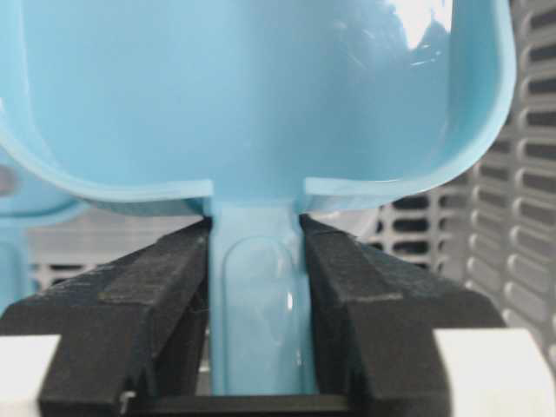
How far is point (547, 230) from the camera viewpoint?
260 millimetres

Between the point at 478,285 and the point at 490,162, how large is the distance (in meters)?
0.07

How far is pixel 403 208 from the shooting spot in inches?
13.44

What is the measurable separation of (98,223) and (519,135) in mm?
212

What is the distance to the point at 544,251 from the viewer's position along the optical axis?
0.26m

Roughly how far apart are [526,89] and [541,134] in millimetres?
25

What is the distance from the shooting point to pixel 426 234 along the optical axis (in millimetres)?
341

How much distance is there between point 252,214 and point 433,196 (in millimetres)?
226

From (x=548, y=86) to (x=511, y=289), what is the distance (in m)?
0.11

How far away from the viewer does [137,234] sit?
0.27 metres

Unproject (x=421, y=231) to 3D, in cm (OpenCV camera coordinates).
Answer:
(9.6, 1.7, 34.5)

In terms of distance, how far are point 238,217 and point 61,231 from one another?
15.6cm

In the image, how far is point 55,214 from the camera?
25.9 cm

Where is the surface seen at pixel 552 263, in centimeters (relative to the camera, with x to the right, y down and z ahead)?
(13.3, 2.7, 25.8)

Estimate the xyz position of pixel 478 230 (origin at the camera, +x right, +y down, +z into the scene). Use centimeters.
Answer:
(12.1, 1.5, 31.9)

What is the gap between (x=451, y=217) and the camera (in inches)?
13.40

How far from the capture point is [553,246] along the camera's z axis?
25.6 cm

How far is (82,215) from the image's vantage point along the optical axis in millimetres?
264
